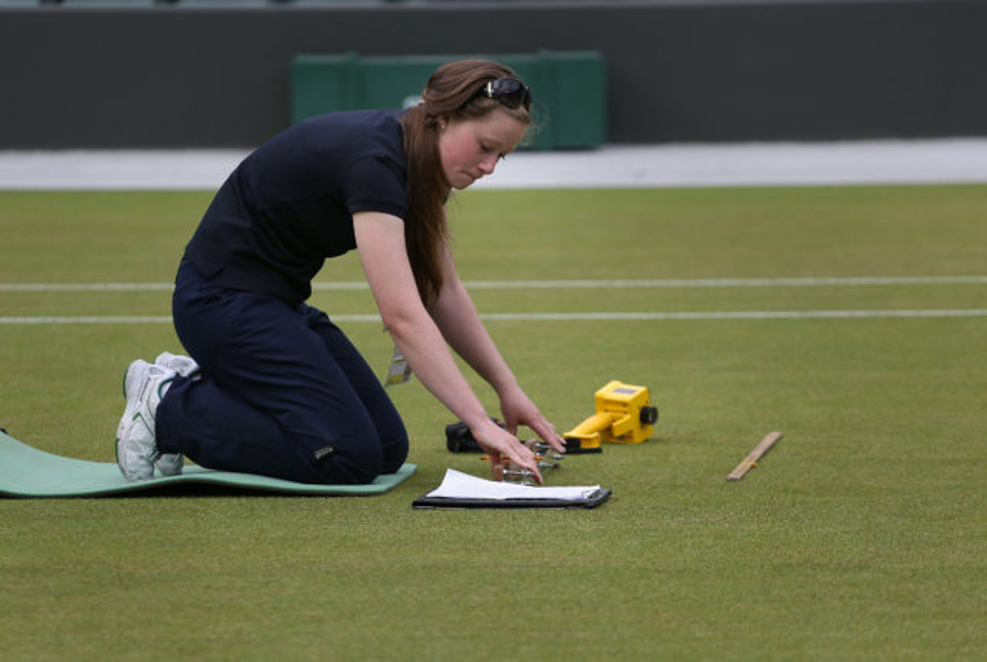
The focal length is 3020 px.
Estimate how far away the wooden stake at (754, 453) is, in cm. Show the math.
Opposite edges: (778, 431), (730, 481)
Actual span ≈ 23.3 cm
Span in pixels = √((778 - 730)² + (481 - 431)²) = 69 px
Depth = focal length · actual span / span in pixels = 3020 · 23.3 / 69 = 1019.8 cm
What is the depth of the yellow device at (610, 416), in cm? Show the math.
Opposite edges: (562, 435), (651, 435)
Actual span ≈ 31.2 cm
Span in pixels = 651 - 562 = 89 px
Depth = focal length · actual span / span in pixels = 3020 · 31.2 / 89 = 1058.7 cm
